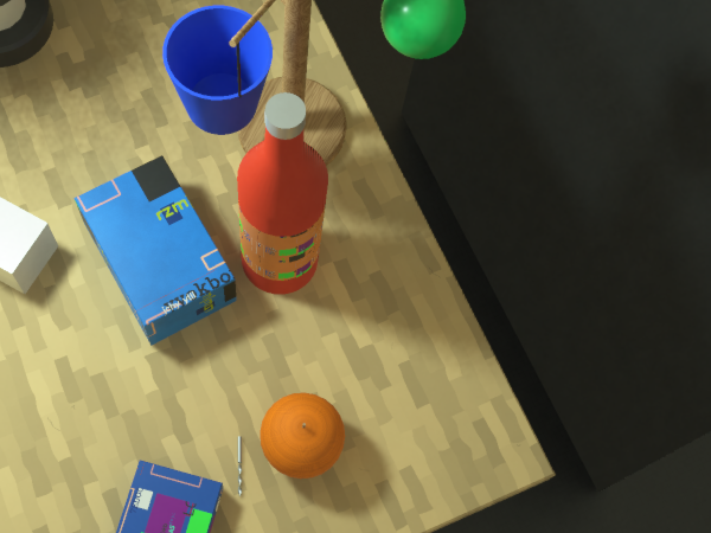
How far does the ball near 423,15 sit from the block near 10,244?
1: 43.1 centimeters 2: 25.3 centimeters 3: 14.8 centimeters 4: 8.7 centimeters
1
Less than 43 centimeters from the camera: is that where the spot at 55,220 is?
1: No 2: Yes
1
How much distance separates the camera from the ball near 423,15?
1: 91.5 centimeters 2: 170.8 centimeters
1
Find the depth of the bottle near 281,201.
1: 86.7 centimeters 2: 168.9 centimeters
1
